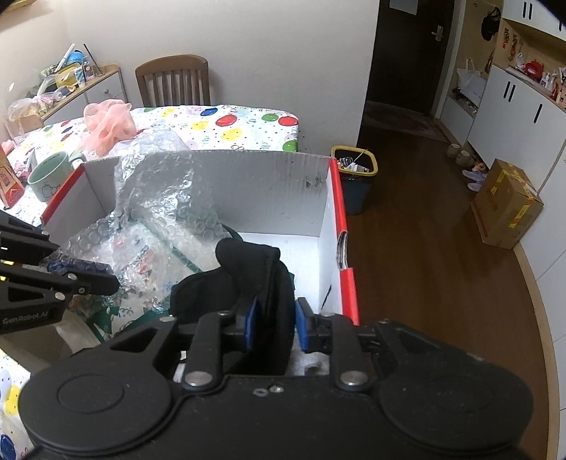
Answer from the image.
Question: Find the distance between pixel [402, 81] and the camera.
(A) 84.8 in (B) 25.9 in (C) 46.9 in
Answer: A

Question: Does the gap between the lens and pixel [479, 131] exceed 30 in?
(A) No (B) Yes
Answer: B

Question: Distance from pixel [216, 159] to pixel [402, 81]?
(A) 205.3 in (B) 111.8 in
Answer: B

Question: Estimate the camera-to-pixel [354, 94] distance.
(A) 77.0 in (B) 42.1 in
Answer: B

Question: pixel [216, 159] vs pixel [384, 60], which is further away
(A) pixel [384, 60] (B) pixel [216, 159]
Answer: A

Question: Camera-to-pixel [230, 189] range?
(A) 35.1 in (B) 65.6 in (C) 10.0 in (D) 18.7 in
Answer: C

